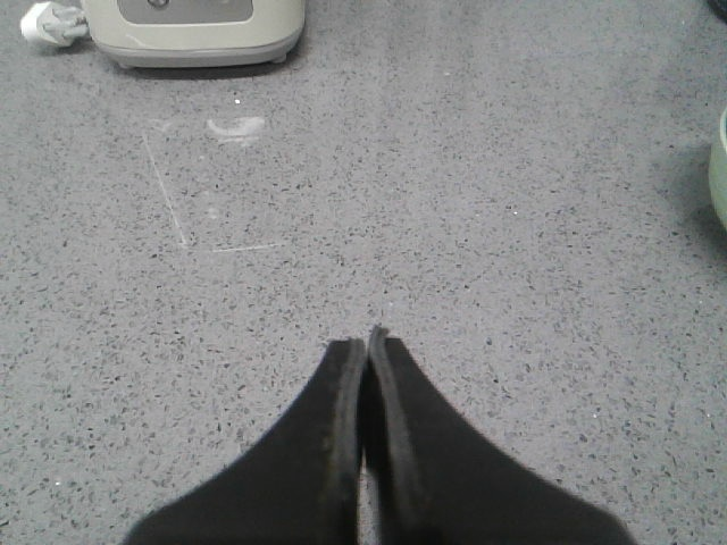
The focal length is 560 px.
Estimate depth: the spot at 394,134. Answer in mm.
Around 363 millimetres.
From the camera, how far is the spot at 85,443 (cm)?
Maybe 22.4 centimetres.
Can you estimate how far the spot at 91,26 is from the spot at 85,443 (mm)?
283 millimetres
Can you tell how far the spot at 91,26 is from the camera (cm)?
Depth: 37.7 centimetres.
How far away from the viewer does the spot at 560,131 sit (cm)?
Roughly 36.8 centimetres from the viewpoint.
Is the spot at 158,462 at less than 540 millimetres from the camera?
Yep
